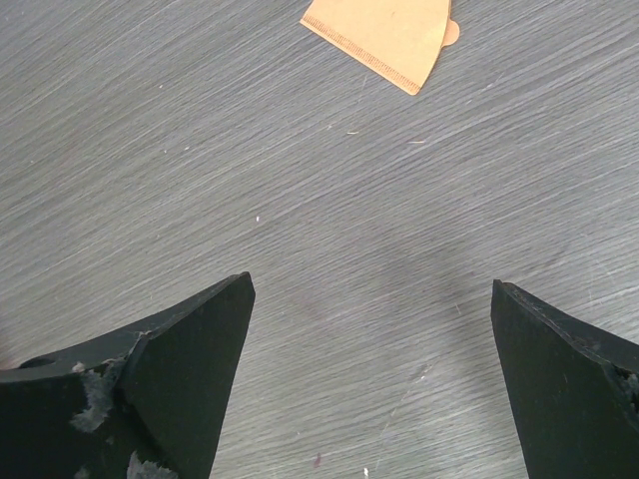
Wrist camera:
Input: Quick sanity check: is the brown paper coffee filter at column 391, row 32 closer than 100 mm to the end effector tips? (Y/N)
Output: N
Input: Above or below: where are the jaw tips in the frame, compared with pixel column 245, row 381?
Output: above
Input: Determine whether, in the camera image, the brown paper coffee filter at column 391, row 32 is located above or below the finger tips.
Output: above
